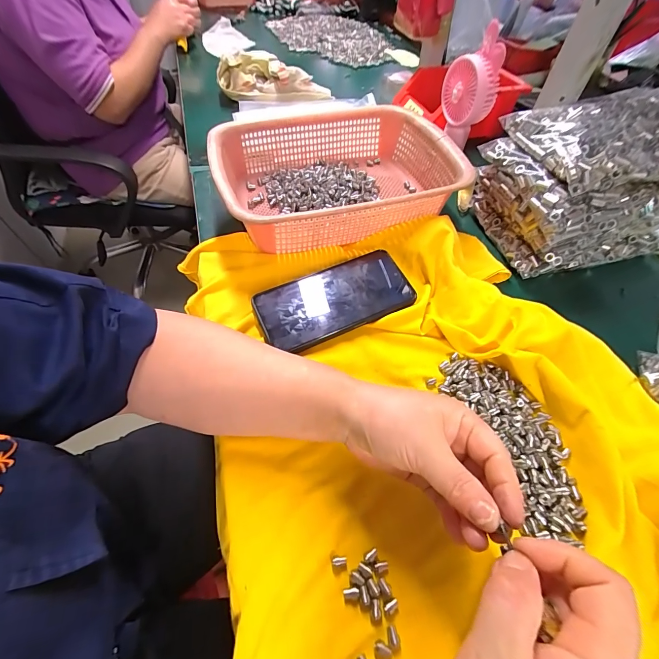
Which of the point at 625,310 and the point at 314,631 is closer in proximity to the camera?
the point at 314,631

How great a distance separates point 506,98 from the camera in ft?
1.731

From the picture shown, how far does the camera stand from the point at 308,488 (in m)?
0.258

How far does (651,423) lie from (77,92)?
108.7 cm

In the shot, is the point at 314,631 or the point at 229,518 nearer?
the point at 314,631

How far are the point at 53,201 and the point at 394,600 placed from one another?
3.832 feet

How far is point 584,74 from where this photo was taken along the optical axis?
0.358 meters

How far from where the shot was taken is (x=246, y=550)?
233 mm

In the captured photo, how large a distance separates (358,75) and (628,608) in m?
0.952

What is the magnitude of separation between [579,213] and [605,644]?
1.096ft

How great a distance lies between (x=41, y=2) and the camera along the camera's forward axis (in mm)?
604

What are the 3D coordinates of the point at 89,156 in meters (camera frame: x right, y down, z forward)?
(-0.547, -0.395, 0.756)

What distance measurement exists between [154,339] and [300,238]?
188mm

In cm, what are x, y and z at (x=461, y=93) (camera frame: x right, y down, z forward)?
(17.0, -30.5, 42.7)

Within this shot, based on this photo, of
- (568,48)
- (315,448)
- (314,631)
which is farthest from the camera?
(568,48)

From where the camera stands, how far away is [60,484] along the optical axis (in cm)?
19.3

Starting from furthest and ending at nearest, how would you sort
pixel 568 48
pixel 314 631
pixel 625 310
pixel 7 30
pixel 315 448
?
1. pixel 7 30
2. pixel 625 310
3. pixel 568 48
4. pixel 315 448
5. pixel 314 631

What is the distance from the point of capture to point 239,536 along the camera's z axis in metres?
0.239

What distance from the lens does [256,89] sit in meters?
0.622

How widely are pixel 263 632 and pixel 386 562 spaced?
8.9 centimetres

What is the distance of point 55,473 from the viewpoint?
191 millimetres

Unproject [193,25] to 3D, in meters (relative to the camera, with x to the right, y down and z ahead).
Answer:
(-0.340, -0.760, 0.828)
